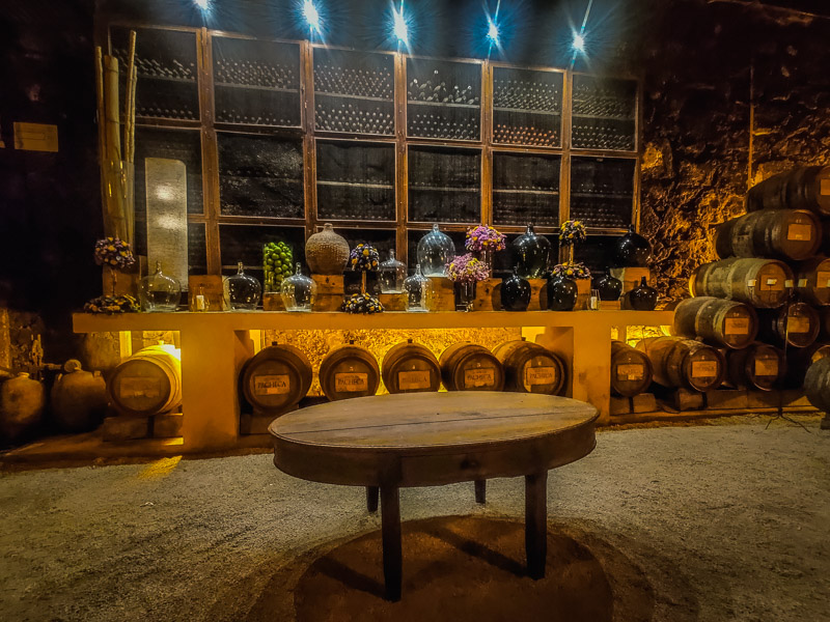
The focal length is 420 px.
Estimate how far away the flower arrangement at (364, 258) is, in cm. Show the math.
Edge pixels: (349, 257), (379, 257)
Physical size ≈ 23.5 cm
Apparent size = 379 - 349 = 30 px
Distance from the camera = focal length × physical size / apparent size = 420 × 23.5 / 30 = 329.0 cm
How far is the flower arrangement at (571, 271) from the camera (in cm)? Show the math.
Edge pixels: (551, 271), (590, 272)
Physical size ≈ 33.9 cm
Apparent size = √((590 - 551)² + (272 - 271)²) = 39 px
Distance from the camera = focal length × physical size / apparent size = 420 × 33.9 / 39 = 365.1 cm
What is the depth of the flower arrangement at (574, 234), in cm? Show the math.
Edge pixels: (559, 232), (586, 232)
Physical size ≈ 25.6 cm
Apparent size = 586 - 559 = 27 px
Distance from the camera = focal length × physical size / apparent size = 420 × 25.6 / 27 = 398.2 cm
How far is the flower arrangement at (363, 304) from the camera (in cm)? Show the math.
Edge pixels: (341, 307), (383, 308)
Physical size ≈ 31.6 cm
Apparent size = √((383 - 341)² + (308 - 307)²) = 42 px
Distance from the camera = focal length × physical size / apparent size = 420 × 31.6 / 42 = 316.0 cm
